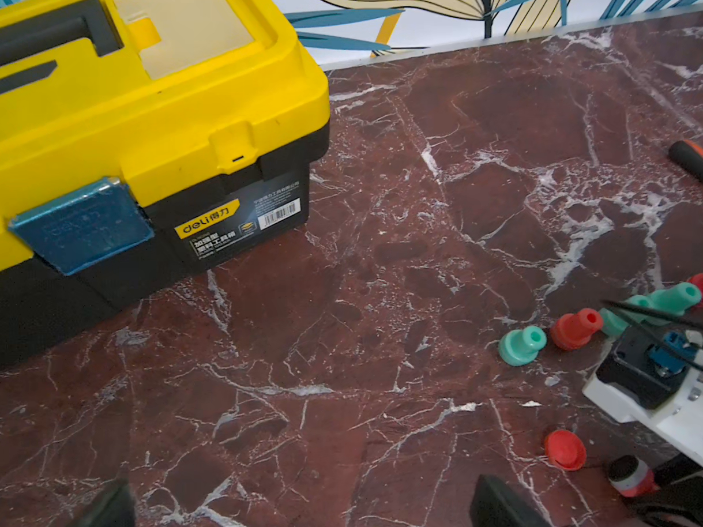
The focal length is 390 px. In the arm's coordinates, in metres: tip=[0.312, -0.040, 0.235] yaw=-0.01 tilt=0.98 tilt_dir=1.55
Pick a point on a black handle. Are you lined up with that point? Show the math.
Black handle: pixel (75, 21)
Going straight down, the gripper lands at: (304, 501)
Offset right in the image ≈ -0.154 m
Offset up in the image ≈ 0.267 m
Image right, in the arm's axes = (cos(yaw), sin(yaw)) = (cos(-0.01), sin(-0.01)) = (1.000, -0.010)
Image up, in the arm's axes = (-sin(yaw), cos(yaw)) = (0.010, 1.000)
Move = offset right × image right + offset up × image up = -0.154 × (1.000, -0.010) + 0.267 × (0.010, 1.000) = (-0.151, 0.269) m
Goal = tip + move = (0.312, -0.040) + (-0.151, 0.269) = (0.161, 0.229) m
Length of the move = √((-0.151)² + 0.269²) = 0.308 m
Lined up (within 0.02 m)? 0.308 ≥ 0.02, so no
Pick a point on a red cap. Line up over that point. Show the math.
Red cap: pixel (564, 446)
Going straight down, the gripper lands at: (304, 501)
Offset right in the image ≈ 0.201 m
Offset up in the image ≈ 0.032 m
Image right, in the arm's axes = (cos(yaw), sin(yaw)) = (cos(-0.01), sin(-0.01)) = (1.000, -0.010)
Image up, in the arm's axes = (-sin(yaw), cos(yaw)) = (0.010, 1.000)
Move = offset right × image right + offset up × image up = 0.201 × (1.000, -0.010) + 0.032 × (0.010, 1.000) = (0.201, 0.030) m
Goal = tip + move = (0.312, -0.040) + (0.201, 0.030) = (0.513, -0.010) m
Length of the move = √(0.201² + 0.030²) = 0.203 m
Lined up before moving (within 0.02 m)? 0.203 ≥ 0.02, so no
